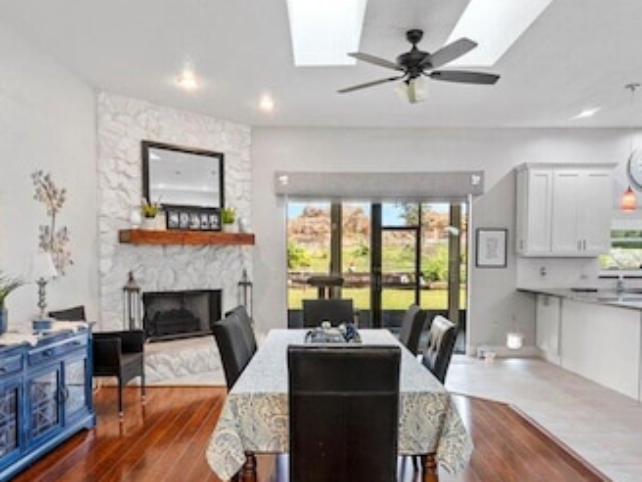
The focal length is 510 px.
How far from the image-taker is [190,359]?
556 centimetres

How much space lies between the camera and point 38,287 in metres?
4.10

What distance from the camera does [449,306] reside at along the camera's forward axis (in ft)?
22.1

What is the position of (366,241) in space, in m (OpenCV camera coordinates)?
(0.61, 0.04, 6.63)

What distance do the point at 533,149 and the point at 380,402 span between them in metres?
5.59

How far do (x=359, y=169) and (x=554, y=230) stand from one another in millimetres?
2533

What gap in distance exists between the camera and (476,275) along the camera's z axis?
6.62 metres

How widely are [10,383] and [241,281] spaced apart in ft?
11.3

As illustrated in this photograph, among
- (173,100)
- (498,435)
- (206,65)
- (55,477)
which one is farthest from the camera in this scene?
(173,100)

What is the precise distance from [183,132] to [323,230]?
2065mm

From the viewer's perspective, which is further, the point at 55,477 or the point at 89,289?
the point at 89,289

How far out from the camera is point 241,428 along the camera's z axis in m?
2.18

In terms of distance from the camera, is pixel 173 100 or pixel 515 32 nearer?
pixel 515 32

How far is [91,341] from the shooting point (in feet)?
13.1

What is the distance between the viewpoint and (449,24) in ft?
12.4

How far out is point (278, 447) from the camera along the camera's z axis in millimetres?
2163

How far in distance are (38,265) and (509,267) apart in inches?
213

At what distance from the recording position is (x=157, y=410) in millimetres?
4428

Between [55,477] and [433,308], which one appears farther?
[433,308]

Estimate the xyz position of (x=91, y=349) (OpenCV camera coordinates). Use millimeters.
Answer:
(-1790, 864, 3956)

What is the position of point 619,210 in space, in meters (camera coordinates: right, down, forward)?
(3.83, -0.36, 6.50)

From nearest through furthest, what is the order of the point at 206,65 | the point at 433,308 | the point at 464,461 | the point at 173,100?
1. the point at 464,461
2. the point at 206,65
3. the point at 173,100
4. the point at 433,308

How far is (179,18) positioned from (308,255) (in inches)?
138
